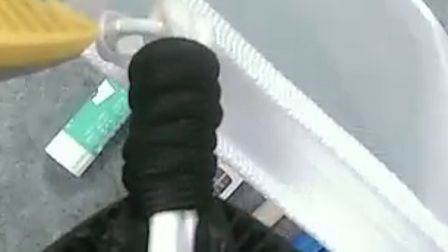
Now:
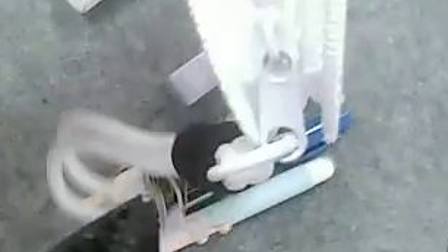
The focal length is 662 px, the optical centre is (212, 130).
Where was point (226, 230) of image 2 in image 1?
out of view
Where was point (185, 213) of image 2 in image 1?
out of view
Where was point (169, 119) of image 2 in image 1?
hidden
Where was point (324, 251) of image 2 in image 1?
out of view
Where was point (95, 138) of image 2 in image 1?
out of view
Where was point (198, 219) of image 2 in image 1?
out of view
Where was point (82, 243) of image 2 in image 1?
on the gripper
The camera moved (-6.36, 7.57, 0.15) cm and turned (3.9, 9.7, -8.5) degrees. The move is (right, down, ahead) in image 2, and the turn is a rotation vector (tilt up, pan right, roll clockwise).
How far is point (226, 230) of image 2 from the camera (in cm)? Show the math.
In image 1: out of view, so can't triangulate
Depth by eye: about 30.8 cm
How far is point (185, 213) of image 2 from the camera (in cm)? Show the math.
In image 1: out of view, so can't triangulate
Depth by eye: about 30.2 cm
